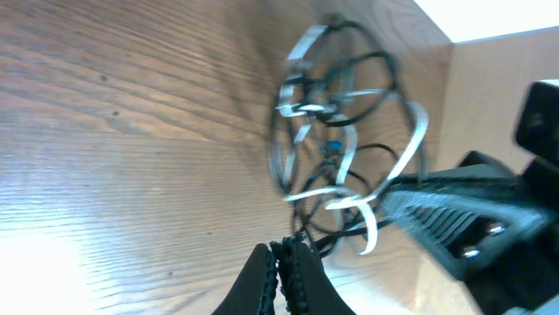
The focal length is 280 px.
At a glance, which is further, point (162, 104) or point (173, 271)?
point (173, 271)

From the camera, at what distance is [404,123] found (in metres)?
0.658

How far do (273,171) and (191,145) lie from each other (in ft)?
0.405

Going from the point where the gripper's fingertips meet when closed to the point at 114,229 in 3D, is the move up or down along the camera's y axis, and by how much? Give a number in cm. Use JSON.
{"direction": "down", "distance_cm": 3.4}

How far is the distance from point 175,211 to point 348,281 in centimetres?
41.6

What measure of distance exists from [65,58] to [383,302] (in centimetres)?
78.1

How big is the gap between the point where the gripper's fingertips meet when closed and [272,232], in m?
0.321

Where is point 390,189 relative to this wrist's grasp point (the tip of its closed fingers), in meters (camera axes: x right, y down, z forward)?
(0.064, -0.015, 0.068)

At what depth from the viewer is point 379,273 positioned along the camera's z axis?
2.208 ft

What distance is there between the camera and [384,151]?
609 mm

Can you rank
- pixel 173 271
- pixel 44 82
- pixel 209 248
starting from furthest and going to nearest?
1. pixel 209 248
2. pixel 173 271
3. pixel 44 82

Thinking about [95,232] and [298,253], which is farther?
[95,232]

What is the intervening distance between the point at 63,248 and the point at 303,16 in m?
0.382

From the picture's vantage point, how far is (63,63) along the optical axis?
22.2cm

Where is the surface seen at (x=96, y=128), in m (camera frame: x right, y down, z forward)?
(-0.160, -0.026, 0.244)

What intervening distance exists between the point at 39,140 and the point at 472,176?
0.315 meters

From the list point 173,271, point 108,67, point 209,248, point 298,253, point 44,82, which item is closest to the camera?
point 298,253

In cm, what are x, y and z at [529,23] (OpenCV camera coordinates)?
(58.2, -31.5, 66.0)

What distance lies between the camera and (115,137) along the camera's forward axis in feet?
0.835

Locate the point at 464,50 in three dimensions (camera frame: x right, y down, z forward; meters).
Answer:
(0.512, -0.301, 0.789)

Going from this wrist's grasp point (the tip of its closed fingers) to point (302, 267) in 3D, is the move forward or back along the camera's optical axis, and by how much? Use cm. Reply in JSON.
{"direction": "back", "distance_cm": 2.2}

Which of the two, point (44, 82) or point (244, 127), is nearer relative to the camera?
point (44, 82)

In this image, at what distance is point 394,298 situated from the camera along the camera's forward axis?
2.490 ft

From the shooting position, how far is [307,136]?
1.401ft

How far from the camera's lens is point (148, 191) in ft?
0.924

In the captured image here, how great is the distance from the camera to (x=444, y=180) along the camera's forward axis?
175mm

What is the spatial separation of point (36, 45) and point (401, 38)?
23.82 inches
